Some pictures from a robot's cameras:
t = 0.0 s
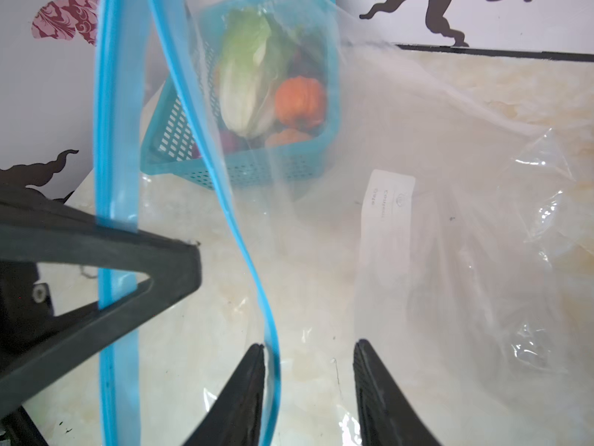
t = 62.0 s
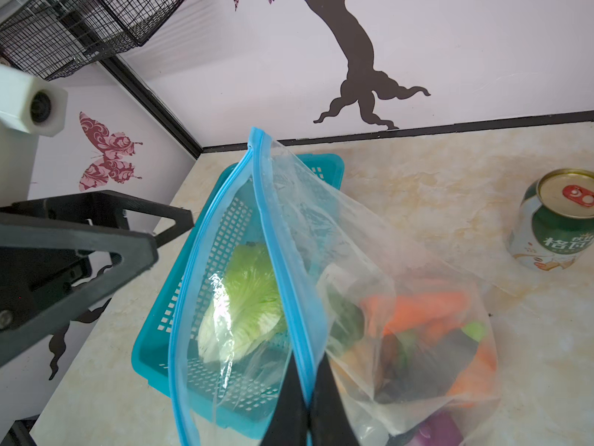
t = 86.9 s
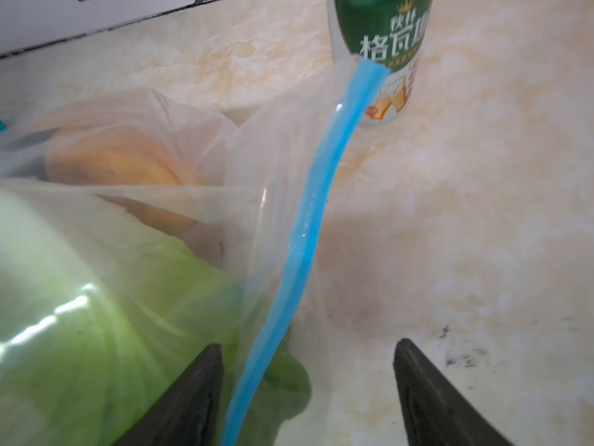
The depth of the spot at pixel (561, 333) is 14.7 cm.
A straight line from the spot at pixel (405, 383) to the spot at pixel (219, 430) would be 8.5 cm long.
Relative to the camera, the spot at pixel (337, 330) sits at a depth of 17.8 cm.
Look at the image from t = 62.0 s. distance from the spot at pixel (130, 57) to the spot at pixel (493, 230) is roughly 85.1 cm
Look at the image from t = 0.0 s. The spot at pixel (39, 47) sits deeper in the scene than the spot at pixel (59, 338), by 37.6 cm.
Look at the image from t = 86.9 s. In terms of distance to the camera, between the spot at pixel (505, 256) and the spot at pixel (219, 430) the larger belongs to the spot at pixel (505, 256).
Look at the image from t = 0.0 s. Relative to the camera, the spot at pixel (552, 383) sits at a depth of 21.4 cm.
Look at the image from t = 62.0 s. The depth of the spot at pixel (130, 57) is 63.0 cm.
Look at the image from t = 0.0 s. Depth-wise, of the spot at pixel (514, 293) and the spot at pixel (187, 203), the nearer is the spot at pixel (514, 293).
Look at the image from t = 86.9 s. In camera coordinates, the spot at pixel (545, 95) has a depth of 19.0 cm.
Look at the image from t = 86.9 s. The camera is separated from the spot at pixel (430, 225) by 18.3 cm.
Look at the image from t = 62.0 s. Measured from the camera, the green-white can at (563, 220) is 21.8 cm away.
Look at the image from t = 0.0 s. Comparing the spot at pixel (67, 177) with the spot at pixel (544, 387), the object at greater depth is the spot at pixel (67, 177).
